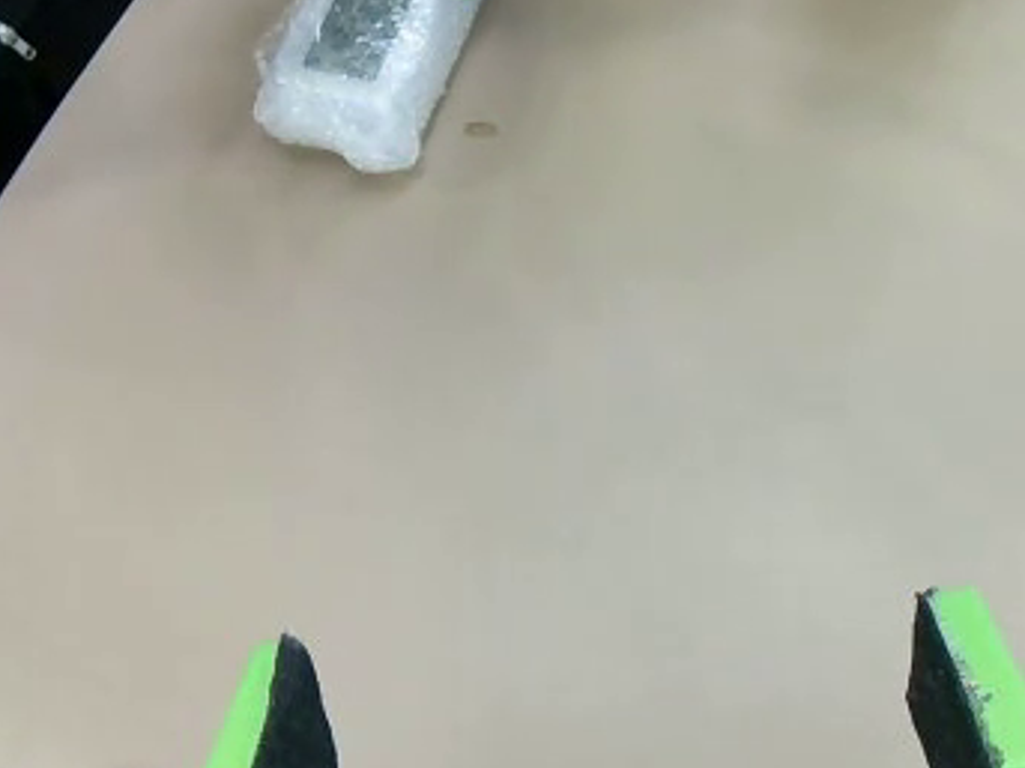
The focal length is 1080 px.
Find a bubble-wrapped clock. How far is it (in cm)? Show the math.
Position in the image: (366, 40)
Opposite edges: (293, 0), (452, 69)
Apparent size = sqrt((452 - 293)**2 + (69 - 0)**2) = 173 px
Actual size ~ 9.0 cm
Distance = focal length * actual size / apparent size = 1080 * 9.0 / 173 = 56.2 cm
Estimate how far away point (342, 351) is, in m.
0.510
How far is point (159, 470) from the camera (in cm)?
49.4
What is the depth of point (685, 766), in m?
0.435
